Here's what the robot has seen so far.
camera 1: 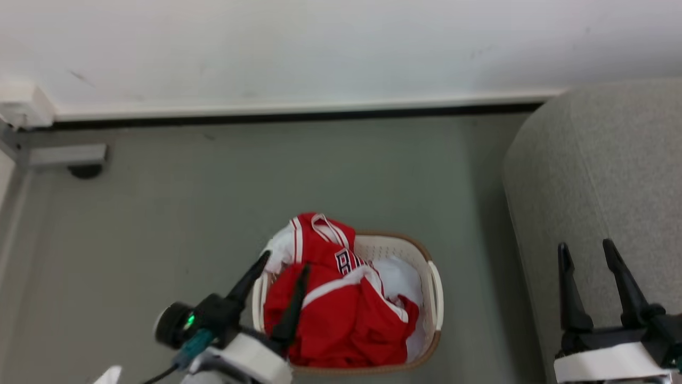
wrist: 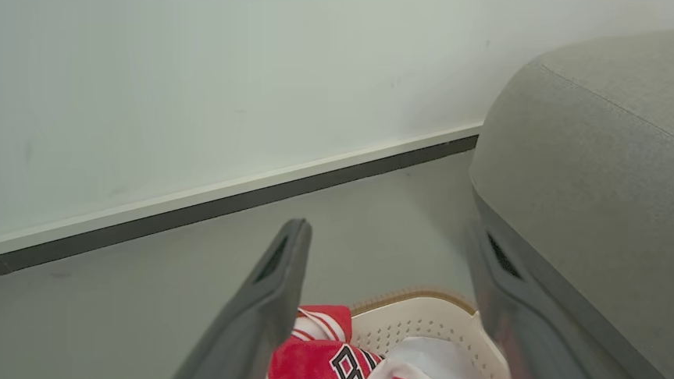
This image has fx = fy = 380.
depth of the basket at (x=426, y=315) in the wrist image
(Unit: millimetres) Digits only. 431
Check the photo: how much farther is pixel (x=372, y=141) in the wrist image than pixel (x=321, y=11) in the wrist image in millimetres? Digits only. 191
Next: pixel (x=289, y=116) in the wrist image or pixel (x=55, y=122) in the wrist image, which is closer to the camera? pixel (x=55, y=122) in the wrist image
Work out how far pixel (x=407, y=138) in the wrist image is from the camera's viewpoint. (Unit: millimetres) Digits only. 794
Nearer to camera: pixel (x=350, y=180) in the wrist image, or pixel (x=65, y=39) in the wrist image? pixel (x=65, y=39) in the wrist image
